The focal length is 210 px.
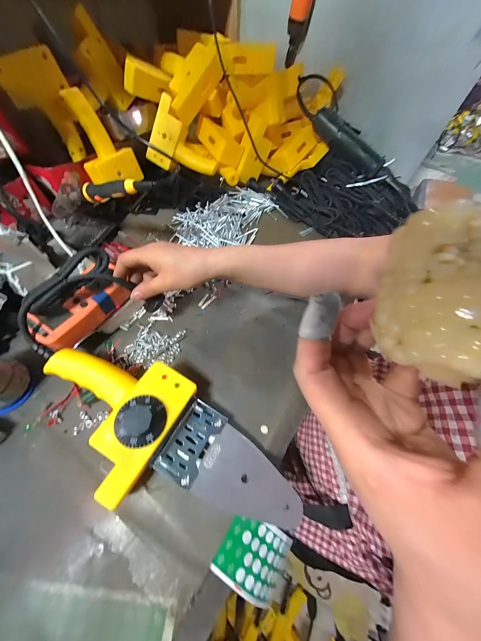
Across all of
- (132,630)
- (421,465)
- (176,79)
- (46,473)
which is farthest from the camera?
(176,79)

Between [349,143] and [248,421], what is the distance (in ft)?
2.012

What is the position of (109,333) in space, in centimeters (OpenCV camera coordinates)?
(-19.4, 1.9, 31.4)

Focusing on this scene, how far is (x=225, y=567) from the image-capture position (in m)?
0.207

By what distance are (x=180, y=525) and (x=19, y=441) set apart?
21.2 cm

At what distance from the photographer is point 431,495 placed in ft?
0.250

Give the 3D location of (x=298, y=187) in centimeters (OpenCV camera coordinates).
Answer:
(14.1, -32.1, 51.2)

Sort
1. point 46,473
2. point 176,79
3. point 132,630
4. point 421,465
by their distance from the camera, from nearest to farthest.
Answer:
point 421,465, point 132,630, point 46,473, point 176,79

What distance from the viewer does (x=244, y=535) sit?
0.220 m

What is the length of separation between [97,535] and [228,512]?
5.06 inches

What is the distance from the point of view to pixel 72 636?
176 mm

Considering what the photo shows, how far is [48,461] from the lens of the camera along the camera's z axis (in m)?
0.237

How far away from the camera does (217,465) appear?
22.6 cm

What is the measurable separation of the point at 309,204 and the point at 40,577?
2.197 feet

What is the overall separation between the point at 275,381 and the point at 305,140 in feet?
1.896

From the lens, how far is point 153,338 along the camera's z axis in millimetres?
317

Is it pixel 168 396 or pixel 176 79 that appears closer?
pixel 168 396

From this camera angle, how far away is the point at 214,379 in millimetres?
290

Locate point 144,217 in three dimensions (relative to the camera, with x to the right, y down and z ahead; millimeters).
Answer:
(-216, -231, 476)

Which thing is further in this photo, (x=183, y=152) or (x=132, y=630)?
(x=183, y=152)

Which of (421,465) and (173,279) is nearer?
(421,465)

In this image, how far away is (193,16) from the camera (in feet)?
1.485

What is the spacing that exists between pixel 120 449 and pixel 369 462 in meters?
0.217
